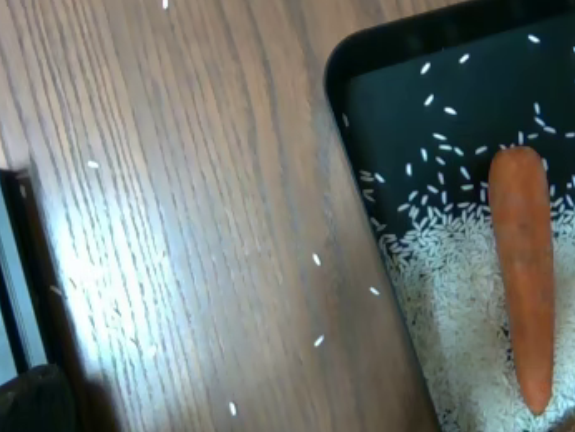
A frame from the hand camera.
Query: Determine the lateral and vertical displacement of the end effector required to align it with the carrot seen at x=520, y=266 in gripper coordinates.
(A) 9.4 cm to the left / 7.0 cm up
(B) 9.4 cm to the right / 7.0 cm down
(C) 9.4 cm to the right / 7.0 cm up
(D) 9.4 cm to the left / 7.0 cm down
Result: B
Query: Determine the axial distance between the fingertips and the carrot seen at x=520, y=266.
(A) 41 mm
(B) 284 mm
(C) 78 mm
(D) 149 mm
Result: D
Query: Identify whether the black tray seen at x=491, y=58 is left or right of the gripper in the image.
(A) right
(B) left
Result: A
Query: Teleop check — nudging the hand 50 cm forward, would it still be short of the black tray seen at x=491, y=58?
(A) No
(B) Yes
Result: A
